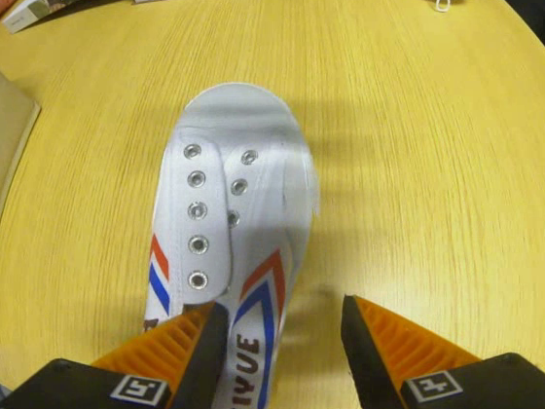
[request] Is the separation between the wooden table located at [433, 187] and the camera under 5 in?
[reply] No.
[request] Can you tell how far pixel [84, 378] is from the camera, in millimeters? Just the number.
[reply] 71
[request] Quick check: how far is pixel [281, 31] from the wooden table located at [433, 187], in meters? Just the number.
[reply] 0.210
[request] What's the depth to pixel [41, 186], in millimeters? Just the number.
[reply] 220
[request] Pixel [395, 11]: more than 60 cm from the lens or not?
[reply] No.
